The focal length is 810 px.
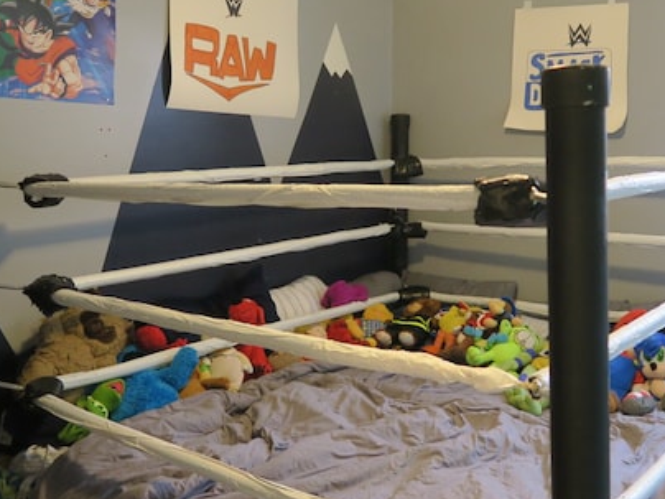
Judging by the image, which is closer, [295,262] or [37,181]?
[37,181]

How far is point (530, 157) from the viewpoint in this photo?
9.06 ft

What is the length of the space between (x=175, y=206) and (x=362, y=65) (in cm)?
98

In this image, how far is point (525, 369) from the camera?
223cm

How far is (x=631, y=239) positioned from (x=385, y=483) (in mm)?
1167

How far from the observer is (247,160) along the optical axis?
100.0 inches

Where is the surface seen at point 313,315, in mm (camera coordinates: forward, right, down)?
(2330, -52, 187)

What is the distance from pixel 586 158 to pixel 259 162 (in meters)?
1.81

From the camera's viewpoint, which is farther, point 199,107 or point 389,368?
point 199,107

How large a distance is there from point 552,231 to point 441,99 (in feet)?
7.09

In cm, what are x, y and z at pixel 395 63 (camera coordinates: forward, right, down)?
(306, 24, -71)

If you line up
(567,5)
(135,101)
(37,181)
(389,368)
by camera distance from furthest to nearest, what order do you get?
(567,5) > (135,101) > (37,181) > (389,368)

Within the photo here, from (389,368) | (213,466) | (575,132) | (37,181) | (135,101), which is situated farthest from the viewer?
(135,101)

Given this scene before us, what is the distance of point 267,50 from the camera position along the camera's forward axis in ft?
8.33

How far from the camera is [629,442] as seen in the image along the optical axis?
1.76 metres

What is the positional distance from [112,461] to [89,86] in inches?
38.6

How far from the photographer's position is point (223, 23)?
2403mm

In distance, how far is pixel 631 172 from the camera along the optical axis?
96.8 inches

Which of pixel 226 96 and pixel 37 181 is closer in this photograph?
pixel 37 181

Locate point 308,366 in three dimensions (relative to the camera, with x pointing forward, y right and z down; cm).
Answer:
(221, -6, 31)

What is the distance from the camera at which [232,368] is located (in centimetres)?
212

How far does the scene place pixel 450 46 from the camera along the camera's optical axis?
2899 mm

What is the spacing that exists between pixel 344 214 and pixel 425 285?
38 cm
